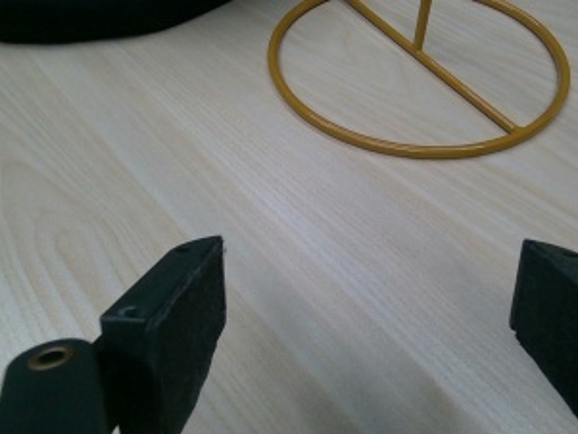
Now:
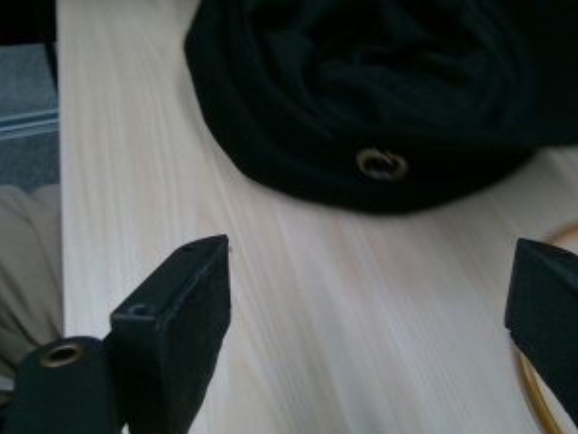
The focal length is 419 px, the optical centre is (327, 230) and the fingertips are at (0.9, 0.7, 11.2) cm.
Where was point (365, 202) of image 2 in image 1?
[124, 28]
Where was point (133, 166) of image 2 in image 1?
out of view
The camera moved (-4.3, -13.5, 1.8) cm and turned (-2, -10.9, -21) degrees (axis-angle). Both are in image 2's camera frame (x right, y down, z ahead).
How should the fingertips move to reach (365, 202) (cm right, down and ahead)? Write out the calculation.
Same point in image 1: (124, 28)
Lens distortion: small
Without the rotation = (124, 28) rotated by (2, 10.9, 21) degrees = (294, -22)
Parallax in y = -22 - 202 = -224 px
Pixels from centre = -22 - 230 = -252 px
Depth = (focal length * move down - pixels from centre * move ahead) / parallax = (419 * (-13.5) - (-252) * 1.8) / (-224) = (-5656.5 - (-453.6)) / (-224) = -5202.9 / (-224) = 23.2 cm
Right of the camera = (x - centre x) * depth / focal length = (365 - 327) * 23.2 / 419 = 2.1 cm
Down from the camera = (y - centre y) * depth / focal length = (202 - 230) * 23.2 / 419 = -1.6 cm
Offset = (right, down, depth) - fingertips = (2.1, -1.6, 23.2) - (0.9, 0.7, 11.2) = (1.2, -2.3, 12.0) cm
Between the fingers? no
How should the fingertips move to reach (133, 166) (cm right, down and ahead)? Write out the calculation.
Same point in image 1: out of view, so can't triangulate
Depth: about 23.7 cm
Right of the camera = (x - centre x) * depth / focal length = (133 - 327) * 23.7 / 419 = -11.0 cm
Down from the camera = (y - centre y) * depth / focal length = (166 - 230) * 23.7 / 419 = -3.6 cm
Offset = (right, down, depth) - fingertips = (-11.0, -3.6, 23.7) - (0.9, 0.7, 11.2) = (-11.9, -4.3, 12.5) cm
Between the fingers? no
